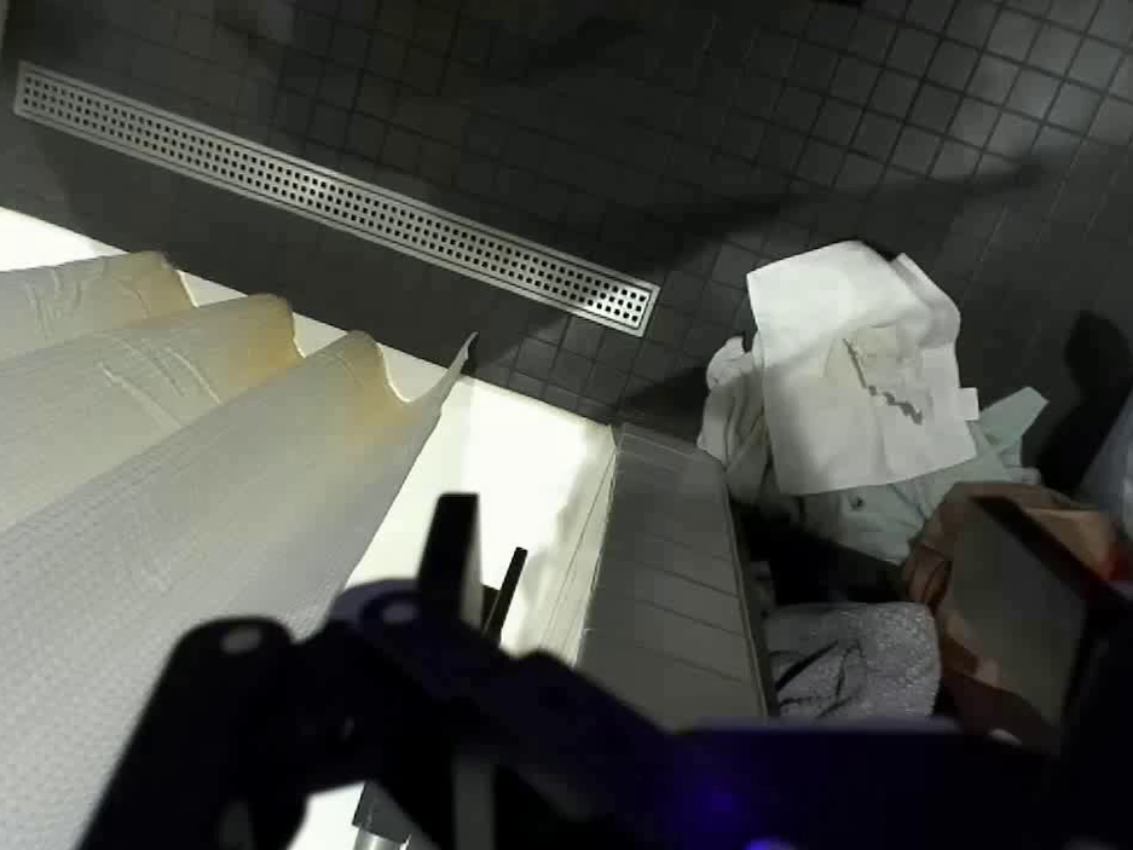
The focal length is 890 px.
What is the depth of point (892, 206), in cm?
109.7
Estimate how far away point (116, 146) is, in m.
1.18
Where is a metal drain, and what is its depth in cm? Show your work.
Location: (65, 104)
Endpoints: (17, 87), (651, 312)
Apparent size = √((651 − 17)² + (312 − 87)²) = 673 px
Real size ≈ 88.8 cm
Distance = focal length × real size / apparent size = 890 × 88.8 / 673 = 117.4 cm
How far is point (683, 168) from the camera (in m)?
1.10
